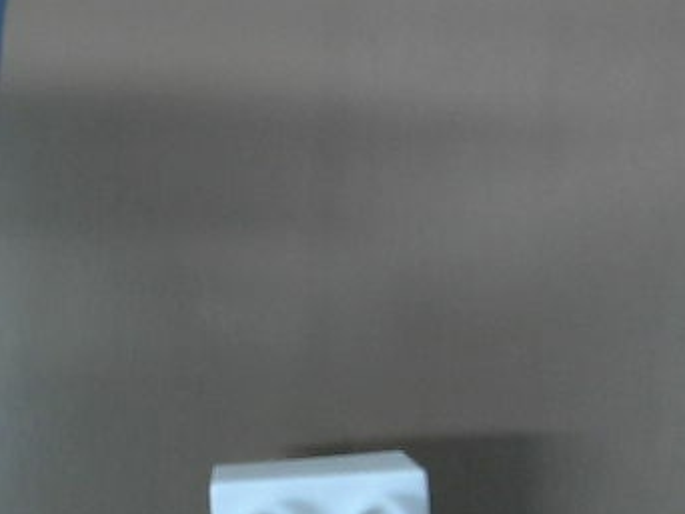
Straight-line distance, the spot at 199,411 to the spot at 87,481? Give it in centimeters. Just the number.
2.6
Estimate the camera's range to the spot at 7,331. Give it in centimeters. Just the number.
18.1
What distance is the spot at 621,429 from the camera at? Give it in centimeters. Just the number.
18.1
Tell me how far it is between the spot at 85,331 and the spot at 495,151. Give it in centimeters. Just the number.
8.9
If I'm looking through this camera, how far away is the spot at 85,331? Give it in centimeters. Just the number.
18.2
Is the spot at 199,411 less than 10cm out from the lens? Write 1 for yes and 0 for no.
0
